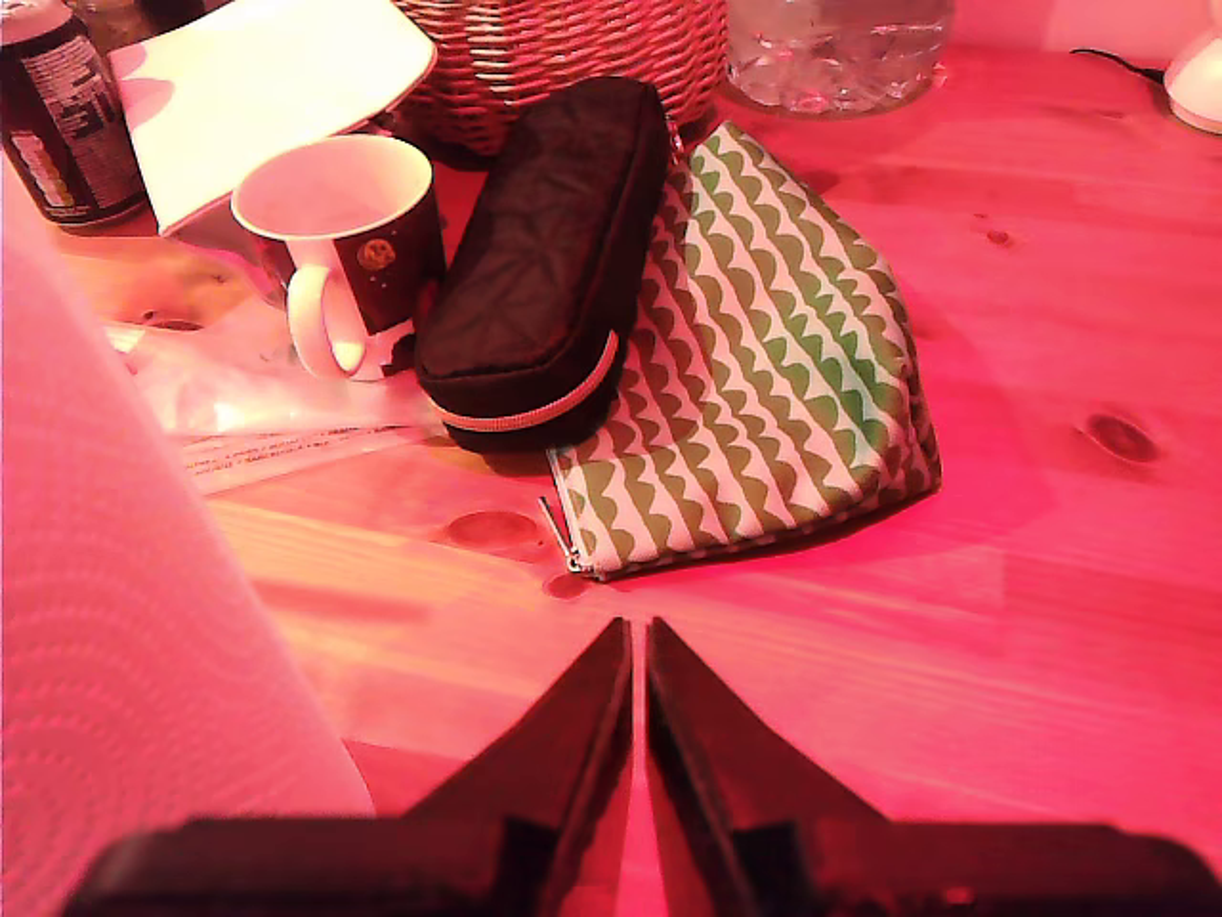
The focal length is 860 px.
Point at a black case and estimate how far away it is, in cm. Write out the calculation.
Location: (543, 258)
Endpoints: (463, 241), (640, 287)
Size in pixels = sqrt((640 - 463)^2 + (287 - 241)^2) = 183 px
Physical size: about 8.0 cm
Depth = focal length * physical size / size in pixels = 860 * 8.0 / 183 = 37.6 cm
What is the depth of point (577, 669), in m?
0.11
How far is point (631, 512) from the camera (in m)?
0.31
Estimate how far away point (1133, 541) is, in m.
0.31
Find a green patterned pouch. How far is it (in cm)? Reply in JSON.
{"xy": [764, 365], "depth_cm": 35.3}
